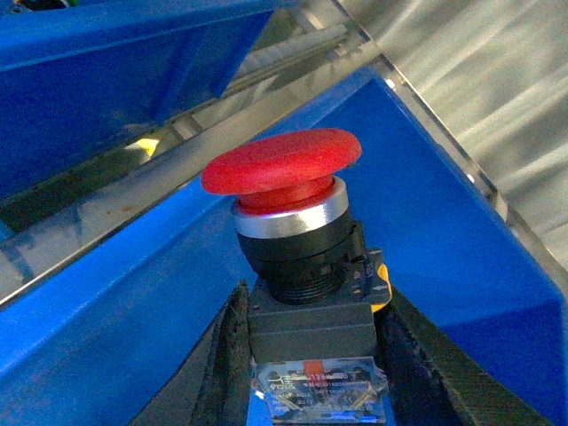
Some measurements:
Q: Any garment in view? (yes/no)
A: No
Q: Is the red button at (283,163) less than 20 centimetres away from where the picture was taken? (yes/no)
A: Yes
